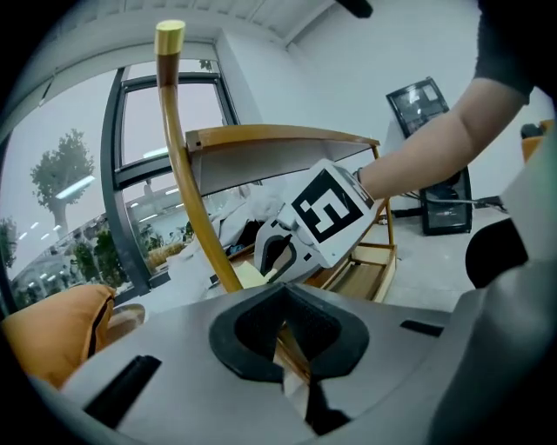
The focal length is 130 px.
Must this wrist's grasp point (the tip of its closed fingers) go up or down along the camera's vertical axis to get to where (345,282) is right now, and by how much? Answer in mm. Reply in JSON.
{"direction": "down", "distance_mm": 276}

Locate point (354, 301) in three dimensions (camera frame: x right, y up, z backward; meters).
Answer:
(0.048, -0.052, -0.071)

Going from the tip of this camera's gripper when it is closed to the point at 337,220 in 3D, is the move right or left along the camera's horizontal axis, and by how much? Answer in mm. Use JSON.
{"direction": "right", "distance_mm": 40}

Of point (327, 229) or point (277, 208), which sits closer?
point (327, 229)

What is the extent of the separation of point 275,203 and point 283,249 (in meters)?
0.475

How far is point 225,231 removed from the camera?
0.577 metres

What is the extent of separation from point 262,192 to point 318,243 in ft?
1.865

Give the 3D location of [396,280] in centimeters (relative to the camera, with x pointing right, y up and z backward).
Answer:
(60.1, -31.0, -51.3)

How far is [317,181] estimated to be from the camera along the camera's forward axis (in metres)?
0.110

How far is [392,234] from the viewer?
0.521 m

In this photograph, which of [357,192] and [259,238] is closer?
[357,192]

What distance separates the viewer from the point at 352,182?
0.362 feet

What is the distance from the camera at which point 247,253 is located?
0.404 meters

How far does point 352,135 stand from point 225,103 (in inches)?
42.73

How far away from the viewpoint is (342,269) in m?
0.716

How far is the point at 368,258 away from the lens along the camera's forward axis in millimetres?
650

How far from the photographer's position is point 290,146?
0.191 metres

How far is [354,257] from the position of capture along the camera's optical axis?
2.388 ft

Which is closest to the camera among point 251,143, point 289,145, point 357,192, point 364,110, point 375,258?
point 357,192

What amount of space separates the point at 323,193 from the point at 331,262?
6.6 centimetres

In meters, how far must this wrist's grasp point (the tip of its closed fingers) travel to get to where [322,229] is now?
0.055

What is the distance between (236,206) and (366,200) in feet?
2.106

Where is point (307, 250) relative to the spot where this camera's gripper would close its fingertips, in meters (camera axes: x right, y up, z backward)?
(0.026, 0.016, -0.050)

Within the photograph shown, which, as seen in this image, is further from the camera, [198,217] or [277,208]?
[277,208]

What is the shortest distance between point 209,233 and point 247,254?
0.987 feet

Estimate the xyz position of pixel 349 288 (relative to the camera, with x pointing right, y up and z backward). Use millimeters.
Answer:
(347, -340, -574)

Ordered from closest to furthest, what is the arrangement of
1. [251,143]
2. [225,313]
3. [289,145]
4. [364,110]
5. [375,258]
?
[225,313]
[251,143]
[289,145]
[375,258]
[364,110]
